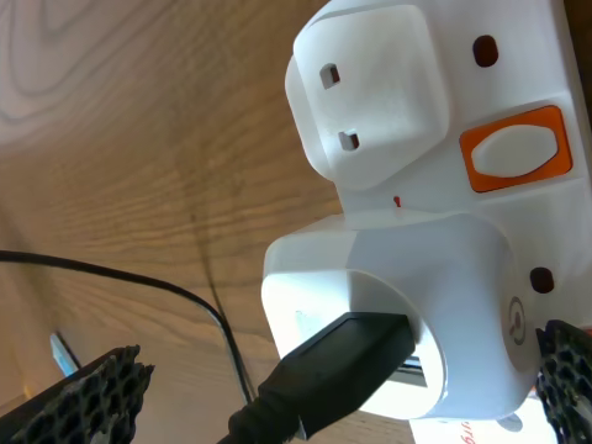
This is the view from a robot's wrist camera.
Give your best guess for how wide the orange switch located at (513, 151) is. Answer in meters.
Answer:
0.015m
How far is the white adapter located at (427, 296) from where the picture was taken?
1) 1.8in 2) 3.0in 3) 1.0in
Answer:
2) 3.0in
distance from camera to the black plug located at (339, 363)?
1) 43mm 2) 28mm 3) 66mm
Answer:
3) 66mm
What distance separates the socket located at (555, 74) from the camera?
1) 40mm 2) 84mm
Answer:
2) 84mm
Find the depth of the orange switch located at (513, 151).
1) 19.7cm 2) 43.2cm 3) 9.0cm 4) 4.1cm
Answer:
3) 9.0cm
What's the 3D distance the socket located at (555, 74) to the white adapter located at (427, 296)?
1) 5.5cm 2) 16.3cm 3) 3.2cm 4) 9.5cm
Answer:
1) 5.5cm
